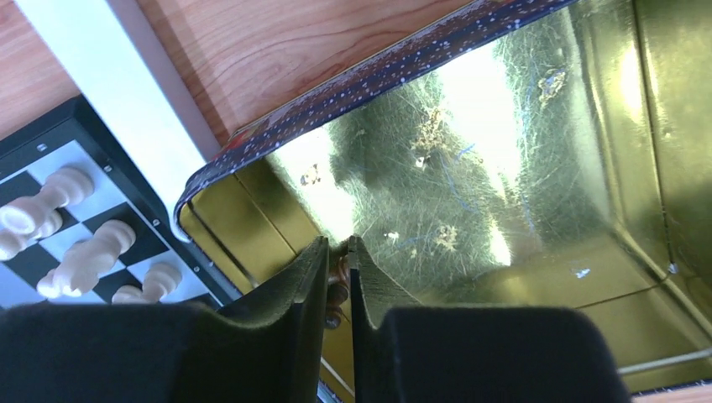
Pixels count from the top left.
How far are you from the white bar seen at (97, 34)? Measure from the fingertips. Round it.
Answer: My estimate: 12 centimeters.
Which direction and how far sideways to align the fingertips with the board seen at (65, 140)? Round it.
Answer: Probably 11 centimeters to the left.
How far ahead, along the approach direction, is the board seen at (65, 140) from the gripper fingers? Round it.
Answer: 3 centimeters forward.
